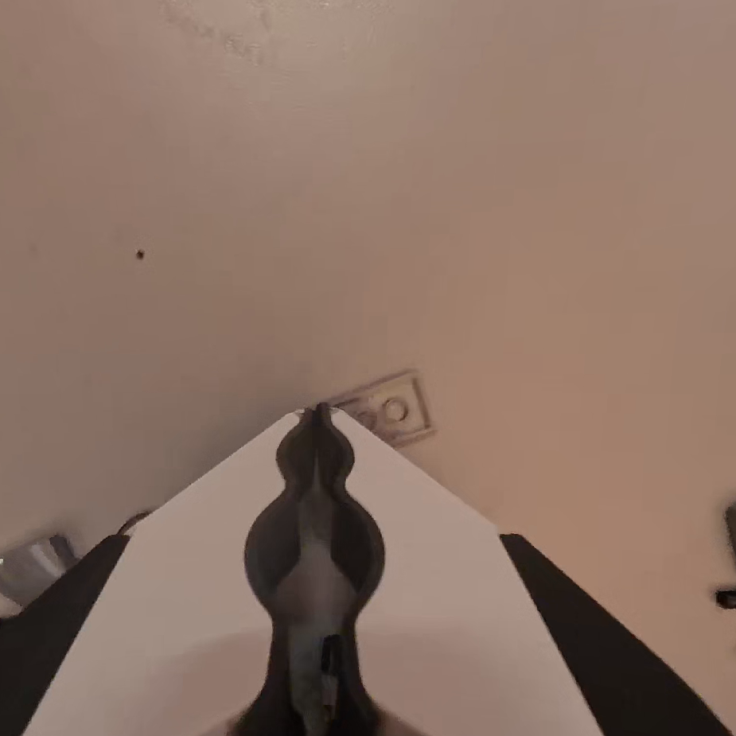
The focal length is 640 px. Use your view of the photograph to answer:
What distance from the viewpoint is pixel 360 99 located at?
16.0 centimetres

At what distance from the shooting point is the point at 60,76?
154mm

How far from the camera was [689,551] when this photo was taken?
169 mm

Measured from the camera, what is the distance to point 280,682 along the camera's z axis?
6.8cm

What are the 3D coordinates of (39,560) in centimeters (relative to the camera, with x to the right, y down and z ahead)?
(-8.2, 4.9, 14.7)

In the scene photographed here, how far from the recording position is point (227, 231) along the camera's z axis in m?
0.158

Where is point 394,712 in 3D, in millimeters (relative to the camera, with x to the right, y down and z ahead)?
(3, 38, 64)

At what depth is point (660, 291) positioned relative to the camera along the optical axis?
6.58 inches

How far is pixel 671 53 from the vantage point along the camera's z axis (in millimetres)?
166

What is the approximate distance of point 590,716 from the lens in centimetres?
6.6

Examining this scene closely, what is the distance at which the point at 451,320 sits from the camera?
6.41 inches
